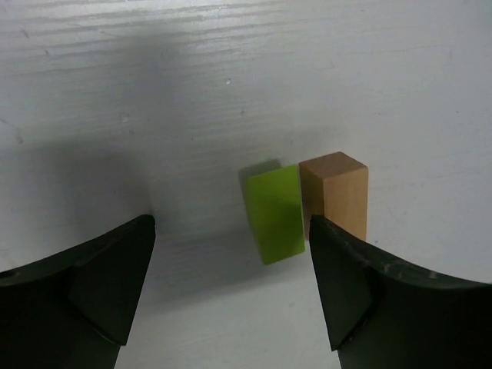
Q: Is the gripper located right or left of the green block seen at (273, 211) in the camera view?
A) right B) left
A: B) left
Q: So in this frame, is the gripper off to the right or the left of the tan block seen at (334, 192)?
A) left B) right
A: A) left
